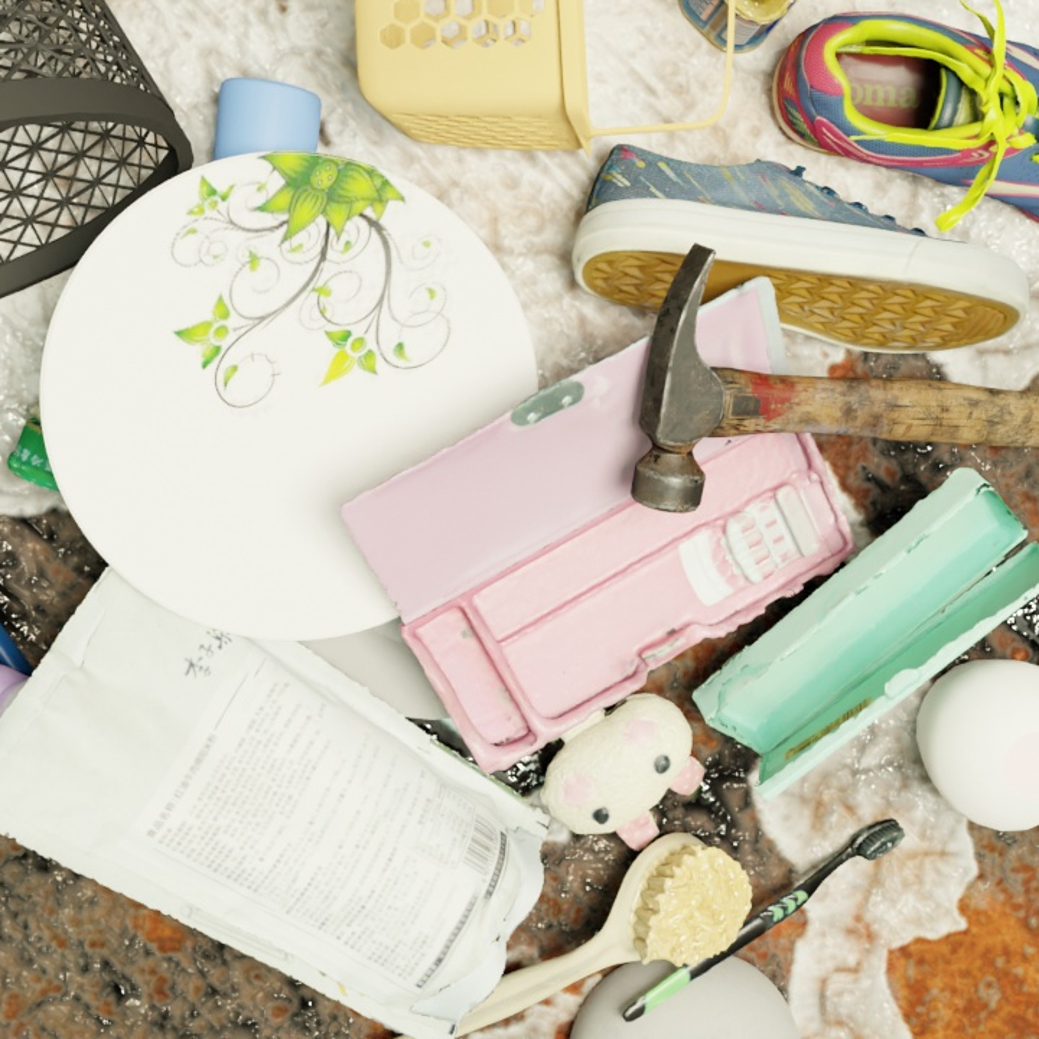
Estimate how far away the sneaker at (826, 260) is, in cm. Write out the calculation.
Edge pixels: (582, 214), (1028, 298)
Actual size parallel to the image plane ≈ 22.7 cm
Apparent size = √((1028 − 582)² + (298 − 214)²) = 454 px
Focal length ≈ 1320 px
Depth = focal length × actual size / apparent size = 1320 × 22.7 / 454 = 66.0 cm
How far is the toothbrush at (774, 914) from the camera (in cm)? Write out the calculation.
Edge pixels: (623, 1010), (899, 825)
Actual size parallel to the image plane ≈ 17.9 cm
Apparent size = √((899 − 623)² + (1010 − 825)²) = 332 px
Depth = focal length × actual size / apparent size = 1320 × 17.9 / 332 = 71.2 cm
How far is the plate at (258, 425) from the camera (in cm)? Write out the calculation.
Edge pixels: (41, 388), (537, 388)
Actual size parallel to the image plane ≈ 23.7 cm
Apparent size = 537 − 41 = 496 px
Depth = focal length × actual size / apparent size = 1320 × 23.7 / 496 = 63.1 cm
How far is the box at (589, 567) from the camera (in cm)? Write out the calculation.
Edge pixels: (419, 665), (810, 437)
Actual size parallel to the image plane ≈ 22.5 cm
Apparent size = √((810 − 419)² + (665 − 437)²) = 453 px
Depth = focal length × actual size / apparent size = 1320 × 22.5 / 453 = 65.6 cm
